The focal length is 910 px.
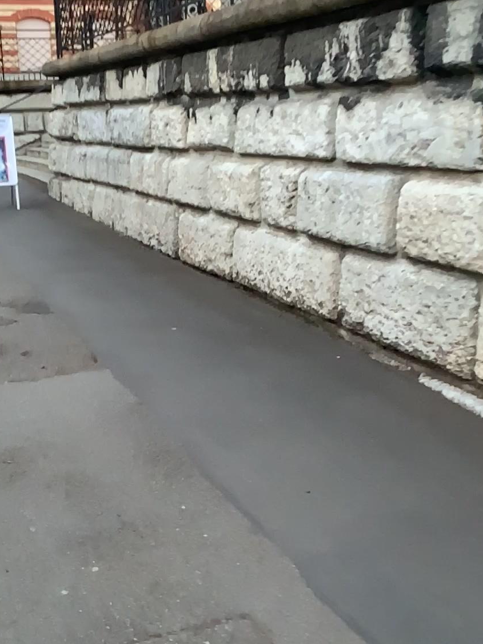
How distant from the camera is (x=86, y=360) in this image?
489cm

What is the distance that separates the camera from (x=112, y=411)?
4.15m

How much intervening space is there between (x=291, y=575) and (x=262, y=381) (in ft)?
5.91

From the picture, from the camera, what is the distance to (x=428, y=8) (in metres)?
4.29

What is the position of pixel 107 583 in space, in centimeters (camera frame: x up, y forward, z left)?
(-77, 275, 40)

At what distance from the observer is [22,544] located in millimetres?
2954

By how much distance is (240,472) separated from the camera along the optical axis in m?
3.52

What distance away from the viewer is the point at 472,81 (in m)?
4.06

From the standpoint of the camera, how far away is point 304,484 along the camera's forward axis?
3.41 metres

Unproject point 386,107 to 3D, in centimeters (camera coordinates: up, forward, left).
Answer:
(110, 467, -75)

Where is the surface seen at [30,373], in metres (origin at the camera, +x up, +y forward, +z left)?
(-0.26, 4.66, 1.08)

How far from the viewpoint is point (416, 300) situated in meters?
4.51

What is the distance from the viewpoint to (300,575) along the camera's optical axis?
2.80 metres
